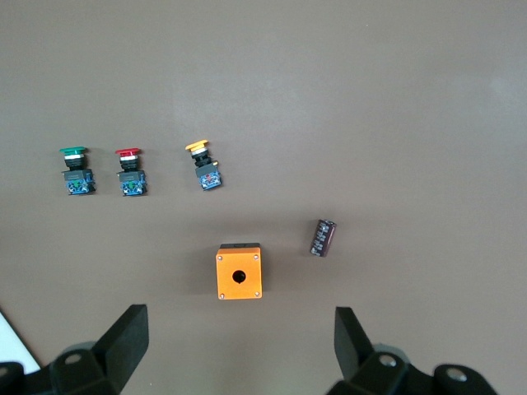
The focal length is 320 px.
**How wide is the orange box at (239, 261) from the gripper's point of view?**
7.2 centimeters.

